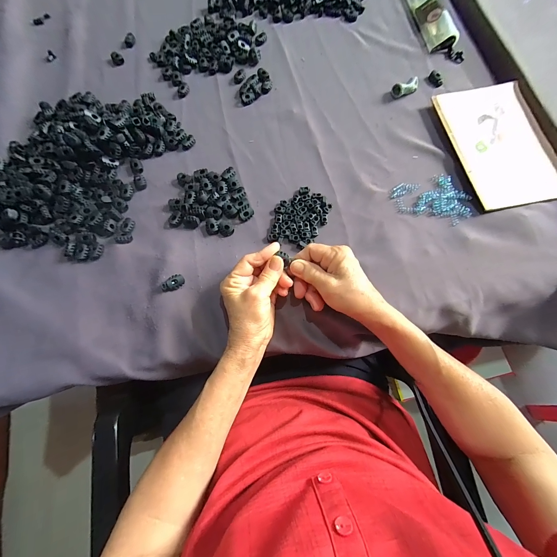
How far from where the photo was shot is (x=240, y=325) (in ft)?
0.892

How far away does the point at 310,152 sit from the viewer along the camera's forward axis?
403 mm

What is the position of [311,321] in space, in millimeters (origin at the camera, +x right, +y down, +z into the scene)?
(42, 54, 326)

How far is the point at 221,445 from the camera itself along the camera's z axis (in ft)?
0.884

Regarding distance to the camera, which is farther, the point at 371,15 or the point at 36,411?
the point at 36,411

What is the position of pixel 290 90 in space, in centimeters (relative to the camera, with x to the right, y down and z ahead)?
(2.0, -31.8, 43.9)

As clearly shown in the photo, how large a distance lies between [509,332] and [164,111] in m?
0.631

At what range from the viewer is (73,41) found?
47.6 centimetres

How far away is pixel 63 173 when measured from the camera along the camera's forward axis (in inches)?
14.37

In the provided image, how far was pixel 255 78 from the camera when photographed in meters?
0.440

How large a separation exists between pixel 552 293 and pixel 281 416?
39.4cm

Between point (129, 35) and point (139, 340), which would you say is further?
point (129, 35)

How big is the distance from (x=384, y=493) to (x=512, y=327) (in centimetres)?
31.3

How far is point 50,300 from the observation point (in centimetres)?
33.3

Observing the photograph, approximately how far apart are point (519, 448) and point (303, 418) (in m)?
0.215

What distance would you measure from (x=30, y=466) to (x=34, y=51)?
105.6 centimetres

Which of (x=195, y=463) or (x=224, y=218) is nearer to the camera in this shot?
(x=195, y=463)

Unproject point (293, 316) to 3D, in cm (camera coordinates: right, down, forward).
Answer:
(1.9, 4.7, 32.4)

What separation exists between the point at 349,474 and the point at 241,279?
217 mm

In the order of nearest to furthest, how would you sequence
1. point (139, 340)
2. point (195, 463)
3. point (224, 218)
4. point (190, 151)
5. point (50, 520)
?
point (195, 463), point (139, 340), point (224, 218), point (190, 151), point (50, 520)

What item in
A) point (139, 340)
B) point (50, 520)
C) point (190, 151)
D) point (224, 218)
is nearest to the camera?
point (139, 340)

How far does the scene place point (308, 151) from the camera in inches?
15.88

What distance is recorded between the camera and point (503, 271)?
34.5cm
